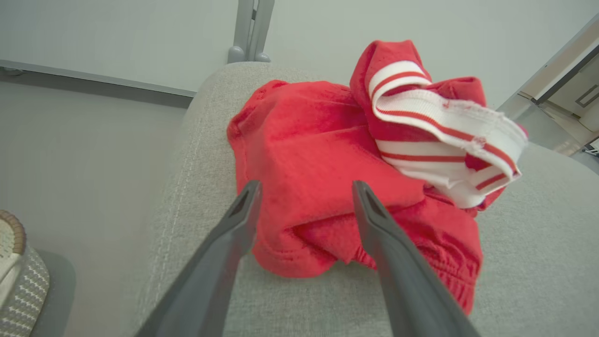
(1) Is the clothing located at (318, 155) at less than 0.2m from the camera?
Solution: Yep
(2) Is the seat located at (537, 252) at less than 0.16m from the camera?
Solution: Nope
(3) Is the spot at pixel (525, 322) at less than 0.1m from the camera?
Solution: Nope
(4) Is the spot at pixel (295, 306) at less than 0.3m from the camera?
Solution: Yep
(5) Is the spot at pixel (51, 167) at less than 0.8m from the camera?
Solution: Yep
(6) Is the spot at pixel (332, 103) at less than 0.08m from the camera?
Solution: Nope
